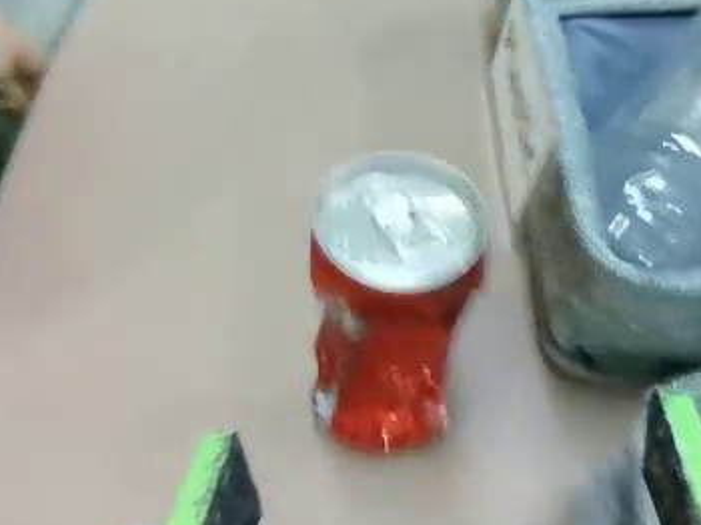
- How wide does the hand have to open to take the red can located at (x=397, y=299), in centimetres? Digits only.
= 4.3
